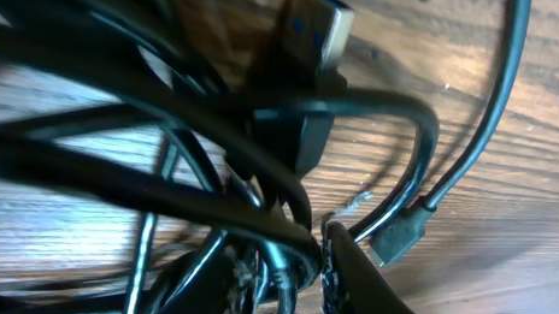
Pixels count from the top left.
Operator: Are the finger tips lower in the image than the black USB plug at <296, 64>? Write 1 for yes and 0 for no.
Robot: 1
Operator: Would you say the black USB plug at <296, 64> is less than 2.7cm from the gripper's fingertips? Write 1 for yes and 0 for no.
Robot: 0
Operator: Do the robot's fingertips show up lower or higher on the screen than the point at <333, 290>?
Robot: higher
